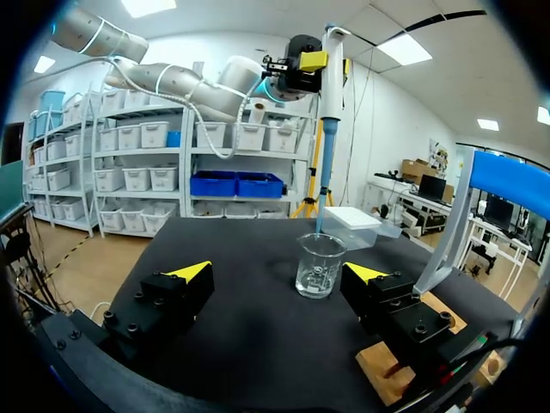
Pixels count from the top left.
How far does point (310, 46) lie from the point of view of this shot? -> I'd estimate 22cm.
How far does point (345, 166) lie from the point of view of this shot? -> I'd estimate 240cm.
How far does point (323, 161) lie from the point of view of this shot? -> I'd estimate 20cm.
